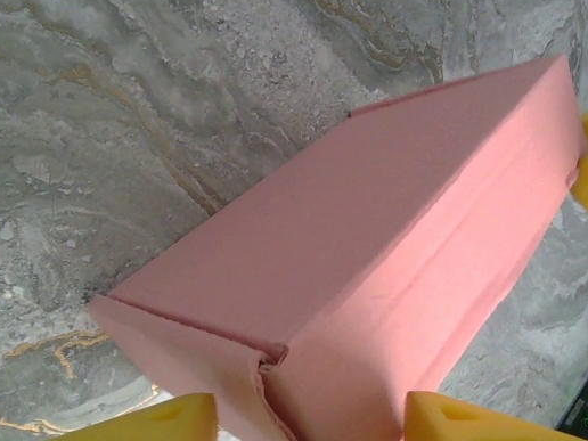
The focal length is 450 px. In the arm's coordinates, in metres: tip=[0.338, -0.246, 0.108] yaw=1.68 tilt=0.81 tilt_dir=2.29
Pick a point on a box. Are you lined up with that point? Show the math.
Box: pixel (366, 262)
Where the gripper would land if it went straight down: (309, 418)
Offset right in the image ≈ 0.009 m
Offset up in the image ≈ 0.032 m
Image right, in the arm's axes = (cos(yaw), sin(yaw)) = (cos(1.68), sin(1.68)) = (-0.109, 0.994)
Image up, in the arm's axes = (-sin(yaw), cos(yaw)) = (-0.994, -0.109)
Move = offset right · image right + offset up · image up = 0.009 · (-0.109, 0.994) + 0.032 · (-0.994, -0.109) = (-0.033, 0.005) m
New position = tip + move = (0.338, -0.246) + (-0.033, 0.005) = (0.305, -0.241) m
Distance to move = √((-0.033)² + 0.005²) = 0.033 m
Lined up (within 0.02 m)? 0.033 ≥ 0.02, so no
